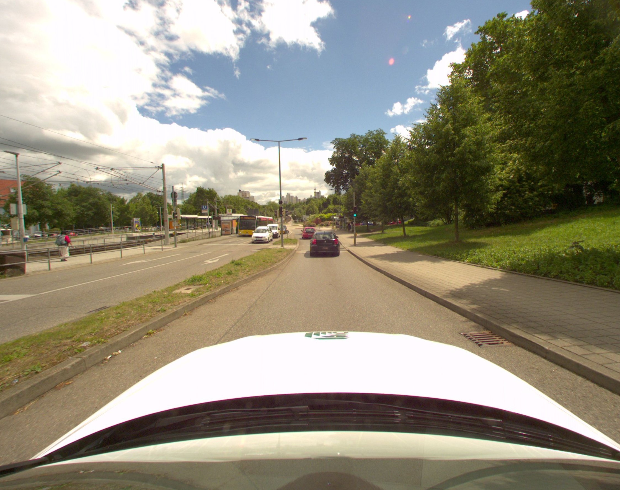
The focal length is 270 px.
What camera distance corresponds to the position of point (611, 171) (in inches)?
288

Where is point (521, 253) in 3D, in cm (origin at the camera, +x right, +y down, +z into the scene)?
(732, 30, 897)

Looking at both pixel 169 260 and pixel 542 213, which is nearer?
pixel 169 260

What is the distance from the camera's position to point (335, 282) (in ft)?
26.0

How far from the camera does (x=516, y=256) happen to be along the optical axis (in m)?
8.37

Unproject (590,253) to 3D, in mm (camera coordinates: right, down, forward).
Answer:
(7757, 241, 7067)

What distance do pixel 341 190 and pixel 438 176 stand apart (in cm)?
3816

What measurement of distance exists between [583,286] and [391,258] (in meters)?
7.13

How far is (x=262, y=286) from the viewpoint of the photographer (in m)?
7.58

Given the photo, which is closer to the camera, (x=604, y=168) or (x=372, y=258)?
(x=604, y=168)

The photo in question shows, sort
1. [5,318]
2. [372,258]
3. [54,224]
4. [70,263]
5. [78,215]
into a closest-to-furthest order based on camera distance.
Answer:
[5,318], [372,258], [70,263], [54,224], [78,215]

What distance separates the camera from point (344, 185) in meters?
53.3

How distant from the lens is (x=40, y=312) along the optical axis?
5.89 metres

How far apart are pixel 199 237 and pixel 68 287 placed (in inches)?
925

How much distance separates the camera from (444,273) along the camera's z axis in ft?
26.3

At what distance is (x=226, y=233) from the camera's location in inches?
1579

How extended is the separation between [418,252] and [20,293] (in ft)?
49.1

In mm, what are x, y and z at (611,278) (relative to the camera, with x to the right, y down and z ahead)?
(6252, 675, 5303)

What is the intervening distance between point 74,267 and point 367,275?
12.9 m

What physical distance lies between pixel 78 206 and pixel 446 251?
49.6 m

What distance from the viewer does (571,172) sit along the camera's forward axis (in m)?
7.03

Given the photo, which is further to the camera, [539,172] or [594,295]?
[539,172]

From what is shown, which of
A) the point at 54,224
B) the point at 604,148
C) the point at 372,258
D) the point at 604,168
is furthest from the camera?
the point at 54,224
